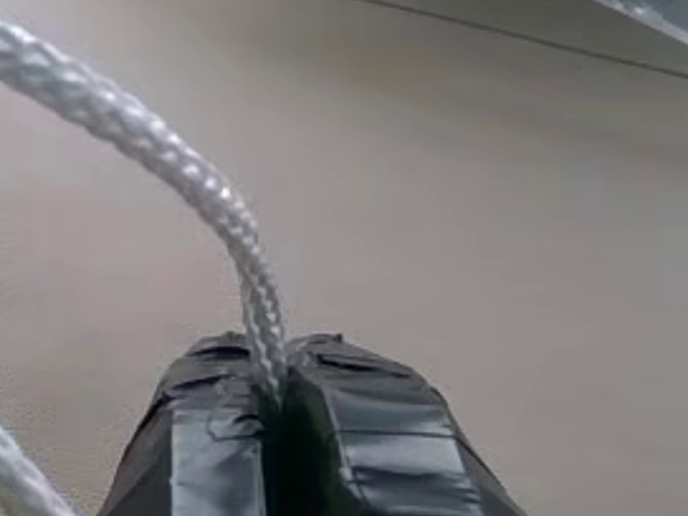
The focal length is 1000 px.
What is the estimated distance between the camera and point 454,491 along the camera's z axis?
67 mm

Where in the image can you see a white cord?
(8,61)

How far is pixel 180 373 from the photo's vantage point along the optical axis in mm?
86

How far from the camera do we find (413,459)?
69mm

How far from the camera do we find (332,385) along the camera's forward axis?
0.252 feet

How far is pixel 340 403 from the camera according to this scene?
0.243ft

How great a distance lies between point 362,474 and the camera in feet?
0.217
